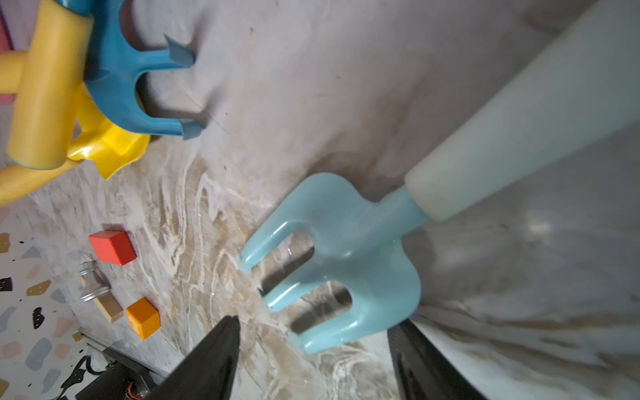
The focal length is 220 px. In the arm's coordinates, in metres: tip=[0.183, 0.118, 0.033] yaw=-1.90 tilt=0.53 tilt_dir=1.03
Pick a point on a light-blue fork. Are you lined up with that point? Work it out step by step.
Light-blue fork: at (346, 263)
Where the gripper would land: (339, 291)
Offset right in the image ≈ 0.007 m
Offset up in the image ≈ 0.025 m
Image right, in the arm's axes = (cos(yaw), sin(yaw)) = (cos(-1.90), sin(-1.90)) = (-0.323, -0.946)
Image up, in the arm's axes = (-sin(yaw), cos(yaw)) = (0.946, -0.323)
Move = offset right × image right + offset up × image up = 0.007 × (-0.323, -0.946) + 0.025 × (0.946, -0.323) = (0.021, -0.015) m
Goal = tip + move = (0.183, 0.118) + (0.021, -0.015) = (0.204, 0.103) m
Length of the move = √(0.021² + (-0.015)²) = 0.026 m
Lined up (within 0.02 m)? 0.026 ≥ 0.02, so no
